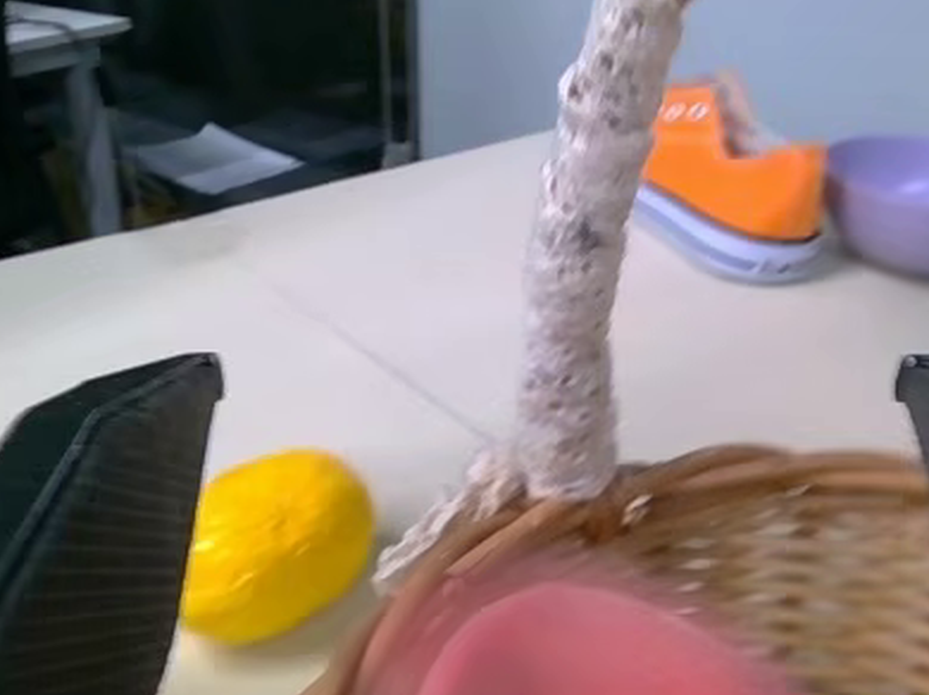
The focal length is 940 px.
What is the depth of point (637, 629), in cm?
16.5
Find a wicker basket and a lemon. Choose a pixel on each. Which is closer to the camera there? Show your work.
Wicker basket: pixel (818, 551), depth ≈ 21.1 cm
Lemon: pixel (282, 541), depth ≈ 27.3 cm
Comparison: 21.1 < 27.3
Answer: wicker basket
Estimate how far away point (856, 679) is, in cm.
21.6
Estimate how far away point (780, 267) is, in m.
0.525
